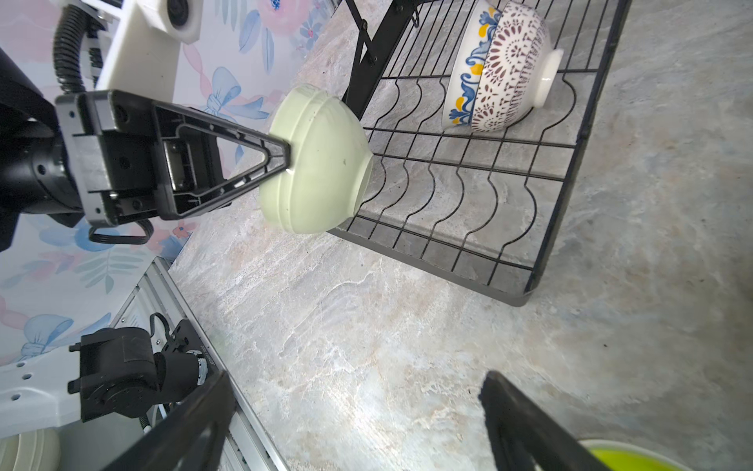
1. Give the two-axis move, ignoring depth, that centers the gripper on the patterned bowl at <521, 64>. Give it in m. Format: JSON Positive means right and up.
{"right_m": 0.151, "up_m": 0.111}
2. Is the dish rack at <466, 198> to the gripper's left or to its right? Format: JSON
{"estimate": "right"}
